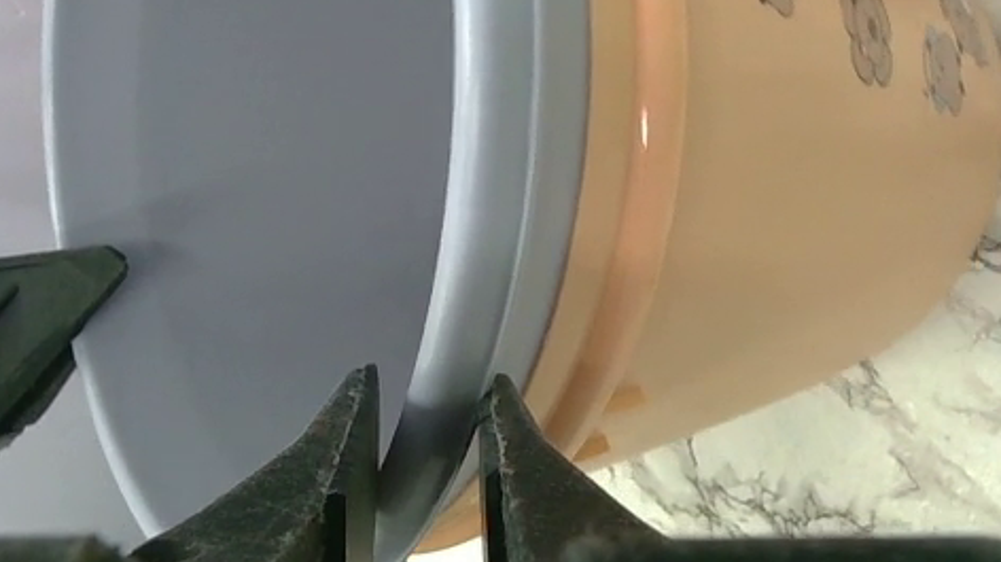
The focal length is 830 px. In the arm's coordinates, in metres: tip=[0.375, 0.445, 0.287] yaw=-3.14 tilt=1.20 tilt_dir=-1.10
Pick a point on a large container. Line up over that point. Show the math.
Large container: pixel (736, 115)
Going straight down, the gripper lands at: (674, 384)
Offset right in the picture ≈ 0.034 m
Offset up in the picture ≈ 0.051 m
Picture right, in the arm's axes = (cos(yaw), sin(yaw)) = (cos(-3.14), sin(-3.14)) = (-1.000, -0.002)
Picture up, in the arm's axes = (-sin(yaw), cos(yaw)) = (0.002, -1.000)
Move = offset right * picture right + offset up * picture up = 0.034 * (-1.000, -0.002) + 0.051 * (0.002, -1.000) = (-0.034, -0.051) m
New position = tip + move = (0.375, 0.445) + (-0.034, -0.051) = (0.341, 0.394) m
Length of the move = sqrt((-0.034)^2 + (-0.051)^2) = 0.061 m
Lined up already (within 0.02 m)? 0.061 >= 0.02, so no
